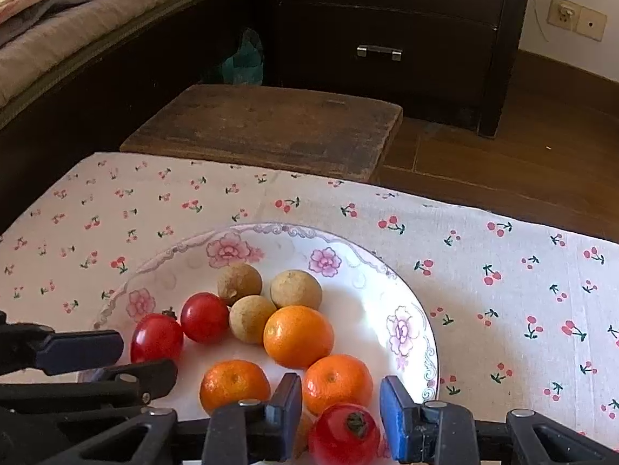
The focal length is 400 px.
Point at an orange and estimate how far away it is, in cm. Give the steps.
Location: (297, 335)
Opposite edges: (263, 336), (333, 336)
Size in pixels = 333 - 263 = 70 px
True size: about 3.5 cm
Distance = focal length * true size / size in pixels = 400 * 3.5 / 70 = 20.0 cm
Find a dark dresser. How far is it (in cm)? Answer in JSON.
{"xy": [405, 11], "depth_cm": 64.1}
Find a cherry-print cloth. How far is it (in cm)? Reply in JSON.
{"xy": [567, 326], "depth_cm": 23.0}
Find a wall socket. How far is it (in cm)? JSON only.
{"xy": [567, 15], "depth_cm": 79.9}
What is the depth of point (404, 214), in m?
0.290
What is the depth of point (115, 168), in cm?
34.6
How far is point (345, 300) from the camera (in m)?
0.233
